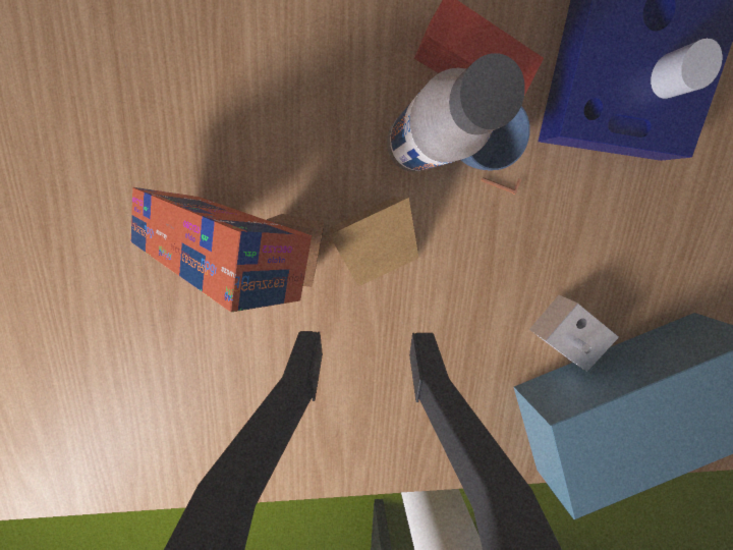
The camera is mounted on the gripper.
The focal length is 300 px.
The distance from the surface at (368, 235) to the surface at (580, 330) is 23.5 centimeters.
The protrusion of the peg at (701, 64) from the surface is 2.2 centimeters.
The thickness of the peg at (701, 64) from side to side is 3.3 centimeters.
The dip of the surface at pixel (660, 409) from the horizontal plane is 0 degrees.
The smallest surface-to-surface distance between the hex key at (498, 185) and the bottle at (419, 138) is 4.7 centimeters.
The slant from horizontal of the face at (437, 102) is 68 degrees.
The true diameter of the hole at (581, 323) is 1.1 centimeters.
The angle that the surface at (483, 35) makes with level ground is 0 degrees.
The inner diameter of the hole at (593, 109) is 1.6 centimeters.
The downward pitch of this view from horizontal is 74 degrees.
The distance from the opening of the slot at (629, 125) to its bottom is 0.3 centimeters.
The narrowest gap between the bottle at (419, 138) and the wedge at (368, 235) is 2.5 centimeters.
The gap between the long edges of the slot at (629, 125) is 1.4 centimeters.
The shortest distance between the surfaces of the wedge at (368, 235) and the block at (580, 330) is 14.7 centimeters.
